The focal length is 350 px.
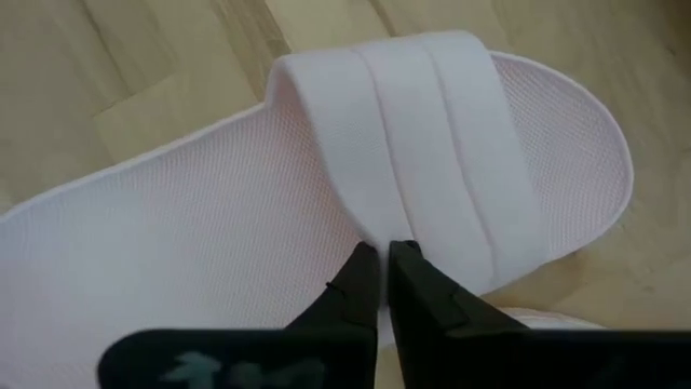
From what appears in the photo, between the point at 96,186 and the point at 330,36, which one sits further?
the point at 330,36

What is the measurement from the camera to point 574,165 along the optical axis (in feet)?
0.445

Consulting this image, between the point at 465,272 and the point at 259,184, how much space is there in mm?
84

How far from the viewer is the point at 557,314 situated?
164 millimetres

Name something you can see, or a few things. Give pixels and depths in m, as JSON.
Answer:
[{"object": "strap", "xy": [433, 141], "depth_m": 0.122}]

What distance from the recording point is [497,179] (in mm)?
126

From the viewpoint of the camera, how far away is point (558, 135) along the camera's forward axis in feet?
0.443

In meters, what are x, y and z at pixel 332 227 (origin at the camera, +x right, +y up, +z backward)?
(-0.006, -0.012, -0.134)

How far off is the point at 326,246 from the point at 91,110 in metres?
0.114

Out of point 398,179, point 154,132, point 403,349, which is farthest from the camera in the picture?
point 154,132

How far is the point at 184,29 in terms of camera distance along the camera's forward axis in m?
0.148

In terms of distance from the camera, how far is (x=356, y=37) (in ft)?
0.512

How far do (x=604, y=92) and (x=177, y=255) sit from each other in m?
0.207

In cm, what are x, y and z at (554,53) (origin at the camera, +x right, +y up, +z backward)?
(9.9, 6.8, -16.6)

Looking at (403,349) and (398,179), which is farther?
(398,179)

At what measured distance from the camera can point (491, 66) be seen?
0.416 ft

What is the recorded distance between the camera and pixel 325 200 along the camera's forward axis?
0.134m

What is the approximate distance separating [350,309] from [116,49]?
0.152 metres
